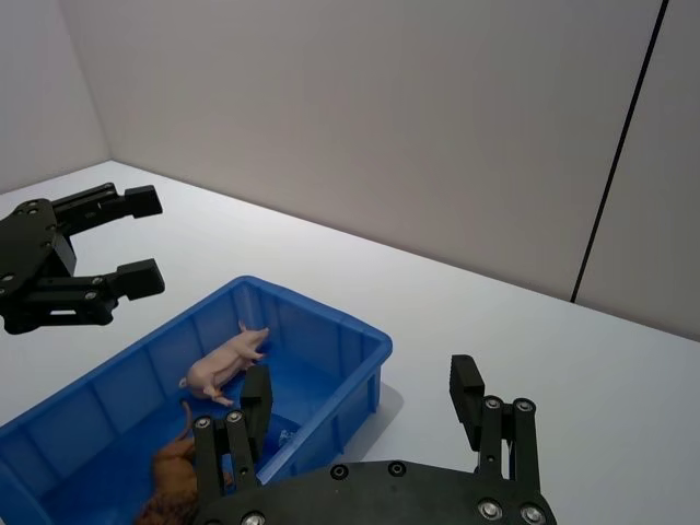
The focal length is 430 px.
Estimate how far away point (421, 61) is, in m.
0.468
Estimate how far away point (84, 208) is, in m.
0.264
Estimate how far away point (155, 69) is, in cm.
73.2
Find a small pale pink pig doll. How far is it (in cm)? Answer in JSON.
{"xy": [205, 377], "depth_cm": 37.9}
